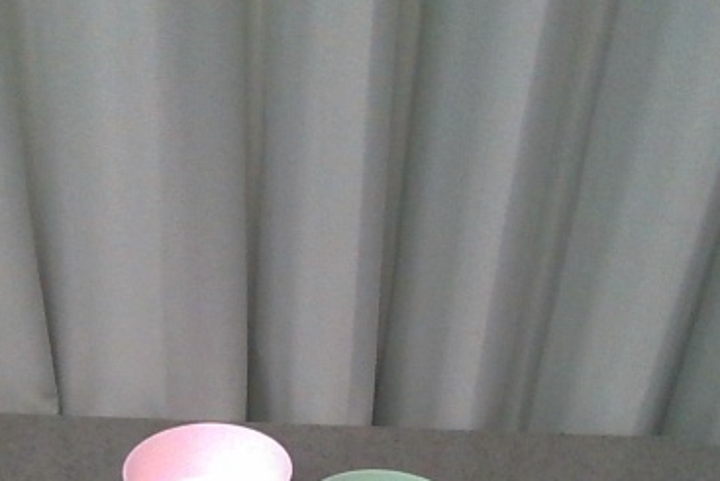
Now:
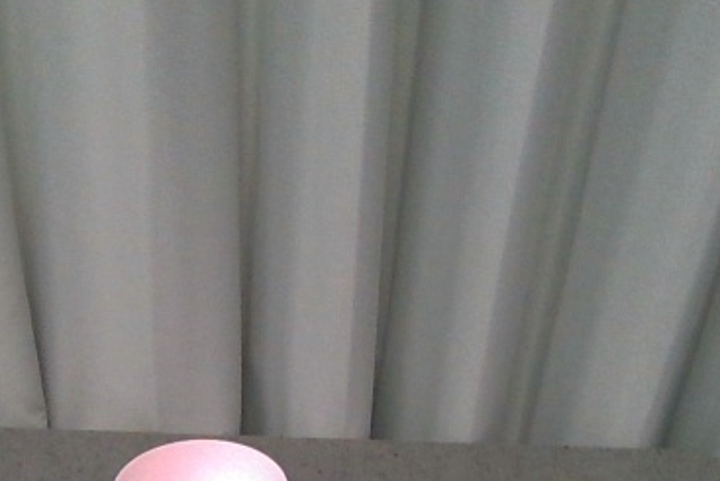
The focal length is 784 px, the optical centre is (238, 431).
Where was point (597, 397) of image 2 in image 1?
[593, 385]
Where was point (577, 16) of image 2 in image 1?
[572, 15]
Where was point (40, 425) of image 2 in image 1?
[52, 410]
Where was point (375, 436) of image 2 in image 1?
[377, 423]
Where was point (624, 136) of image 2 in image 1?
[618, 131]
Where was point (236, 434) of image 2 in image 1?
[242, 420]
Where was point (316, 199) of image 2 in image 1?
[320, 191]
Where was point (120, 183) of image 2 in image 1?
[131, 176]
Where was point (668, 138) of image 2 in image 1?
[660, 132]
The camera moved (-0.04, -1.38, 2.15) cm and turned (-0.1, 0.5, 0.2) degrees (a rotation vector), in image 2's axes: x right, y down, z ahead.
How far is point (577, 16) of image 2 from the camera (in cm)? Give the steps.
In image 1: (572, 15)
Lens distortion: small
Corrected for the turn = (572, 15) rotated by (0.1, -0.5, -0.2) degrees = (563, 14)
Parallax in x = 563 − 577 = -14 px
Pixels from centre = 563 − 238 = 325 px
Depth = (focal length × move right − pixels from centre × move ahead) ÷ parallax = (784 × (-0.04) − 325 × 2.15) ÷ (-14) = (-31.36 − 698.75) ÷ (-14) = -730.11 ÷ (-14) = 52.2 cm
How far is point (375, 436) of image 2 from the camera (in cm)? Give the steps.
In image 1: (377, 423)
Lens distortion: small
Corrected for the turn = (377, 423) rotated by (0.1, -0.5, -0.2) degrees = (370, 421)
Parallax in y = 421 − 436 = -15 px
Pixels from centre = 421 − 431 = -10 px
Depth = (focal length × move down − pixels from centre × move ahead) ÷ parallax = (784 × (-1.38) − (-10) × 2.15) ÷ (-15) = (-1081.92 − (-21.5)) ÷ (-15) = -1060.42 ÷ (-15) = 70.7 cm
